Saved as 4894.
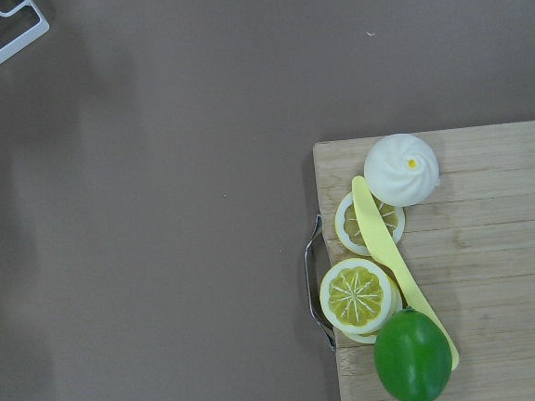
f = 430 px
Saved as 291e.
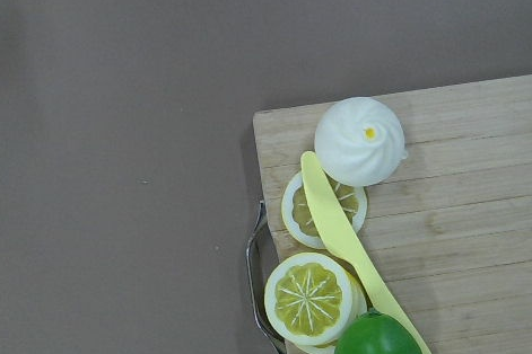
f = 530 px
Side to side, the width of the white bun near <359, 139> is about 0.06 m.
